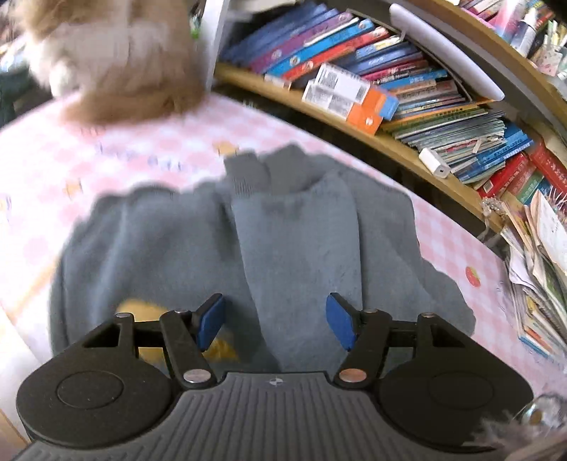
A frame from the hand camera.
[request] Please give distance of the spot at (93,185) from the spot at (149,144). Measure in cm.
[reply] Estimated: 9.9 centimeters.
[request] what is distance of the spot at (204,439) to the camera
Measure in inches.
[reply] Maybe 1.4 inches.
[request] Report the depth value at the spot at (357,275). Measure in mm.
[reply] Looks like 152 millimeters.
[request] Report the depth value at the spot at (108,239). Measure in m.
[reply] Approximately 0.157 meters.
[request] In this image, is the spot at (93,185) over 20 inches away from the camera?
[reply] No.
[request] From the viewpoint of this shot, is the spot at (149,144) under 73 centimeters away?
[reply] Yes.
